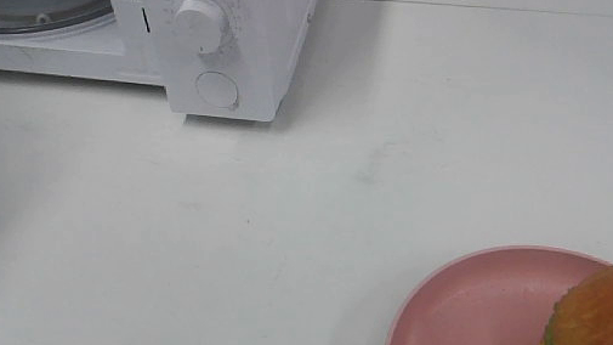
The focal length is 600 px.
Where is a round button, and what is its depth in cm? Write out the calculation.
Pixel: (217, 90)
Edges: (198, 89), (237, 89)
Span in pixels = 237 - 198 = 39 px
Real span: about 3.3 cm
Depth = focal length * real span / span in pixels = 600 * 3.3 / 39 = 50.8 cm
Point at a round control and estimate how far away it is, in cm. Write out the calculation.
Pixel: (202, 23)
Edges: (182, 44), (220, 6)
Span in pixels = sqrt((220 - 182)^2 + (44 - 6)^2) = 54 px
Real span: about 4.0 cm
Depth = focal length * real span / span in pixels = 600 * 4.0 / 54 = 44.4 cm
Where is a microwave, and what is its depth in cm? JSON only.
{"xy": [217, 41], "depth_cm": 45.2}
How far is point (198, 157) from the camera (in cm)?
51.0
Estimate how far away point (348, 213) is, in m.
0.46
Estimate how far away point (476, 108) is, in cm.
54.8
